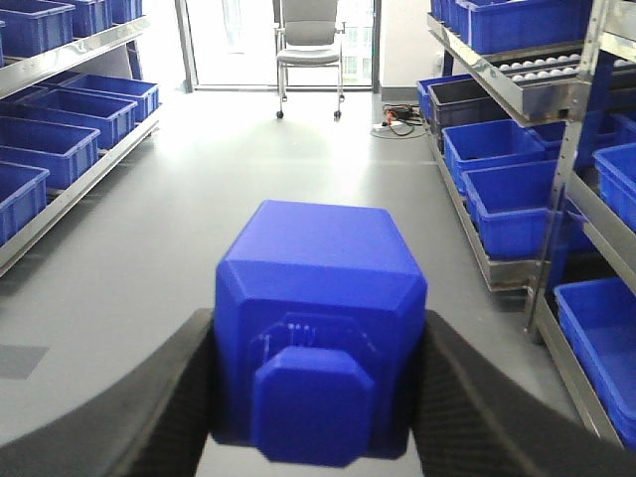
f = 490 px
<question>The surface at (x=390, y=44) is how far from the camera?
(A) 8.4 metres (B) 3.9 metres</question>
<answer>B</answer>
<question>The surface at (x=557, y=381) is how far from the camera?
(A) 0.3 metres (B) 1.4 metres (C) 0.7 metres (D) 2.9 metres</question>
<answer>B</answer>
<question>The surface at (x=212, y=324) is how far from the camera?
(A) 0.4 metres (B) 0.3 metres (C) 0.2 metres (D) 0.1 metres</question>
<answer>D</answer>
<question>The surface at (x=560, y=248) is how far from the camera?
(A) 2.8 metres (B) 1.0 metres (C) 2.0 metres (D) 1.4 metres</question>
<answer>D</answer>
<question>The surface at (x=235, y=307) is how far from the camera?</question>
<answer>0.1 metres</answer>
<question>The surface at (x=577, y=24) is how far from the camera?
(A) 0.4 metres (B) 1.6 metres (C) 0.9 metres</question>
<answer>B</answer>
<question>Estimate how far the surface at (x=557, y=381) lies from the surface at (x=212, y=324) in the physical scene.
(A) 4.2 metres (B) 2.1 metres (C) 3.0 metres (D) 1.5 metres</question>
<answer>D</answer>
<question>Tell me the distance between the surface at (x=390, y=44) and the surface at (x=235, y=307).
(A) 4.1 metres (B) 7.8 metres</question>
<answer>A</answer>
